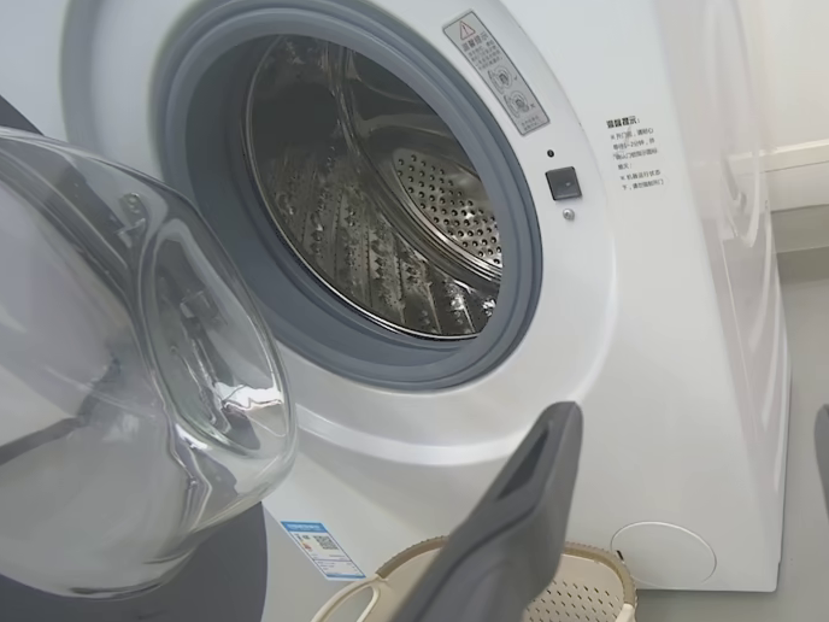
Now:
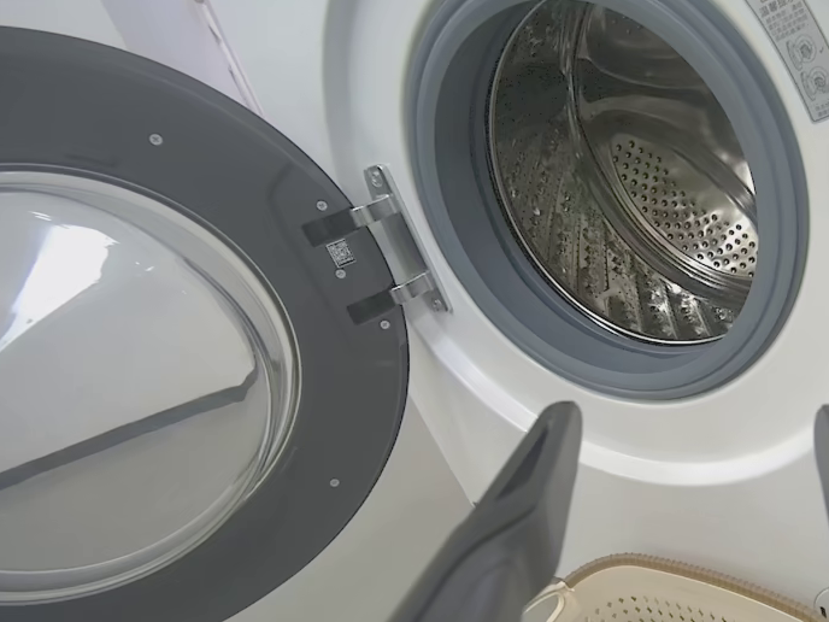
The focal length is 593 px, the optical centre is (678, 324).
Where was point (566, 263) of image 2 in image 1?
[357, 275]
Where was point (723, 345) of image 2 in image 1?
[487, 332]
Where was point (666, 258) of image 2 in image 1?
[462, 264]
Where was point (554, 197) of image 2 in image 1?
[337, 212]
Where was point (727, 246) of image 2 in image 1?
hidden
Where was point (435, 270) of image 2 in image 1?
[205, 291]
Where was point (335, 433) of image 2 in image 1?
hidden
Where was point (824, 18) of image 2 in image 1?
[513, 53]
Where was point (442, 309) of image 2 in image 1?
[218, 329]
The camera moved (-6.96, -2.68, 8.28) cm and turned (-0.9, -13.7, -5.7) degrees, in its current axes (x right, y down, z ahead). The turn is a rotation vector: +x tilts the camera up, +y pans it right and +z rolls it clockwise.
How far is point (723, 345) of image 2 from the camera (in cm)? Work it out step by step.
In image 1: (487, 332)
Lens distortion: small
Corrected for the turn = (487, 332) rotated by (0.9, 13.7, 5.7) degrees = (635, 311)
Shift in x = 635 - 723 = -88 px
Pixels from centre = 635 - 678 = -43 px
Depth = (focal length * move right - pixels from centre * move ahead) / shift = (593 * (-6.96) - (-43) * 8.28) / (-88) = (-4127.28 - (-356.04)) / (-88) = -3771.24 / (-88) = 42.9 cm
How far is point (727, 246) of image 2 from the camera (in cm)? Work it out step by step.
In image 1: hidden, so can't triangulate
Depth by eye: about 74.5 cm
